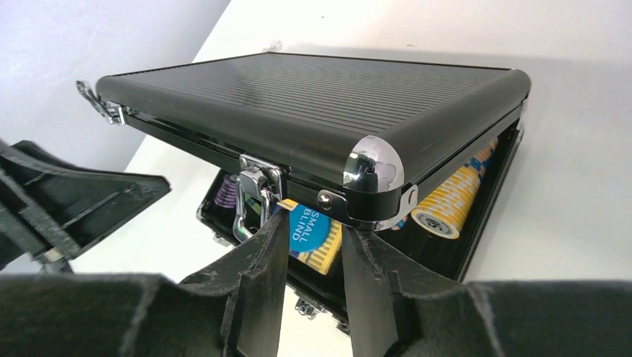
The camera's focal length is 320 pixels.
object width the corner cap - 2.0 centimetres.
closer: the corner cap or the chrome latch at 259,180 - The corner cap.
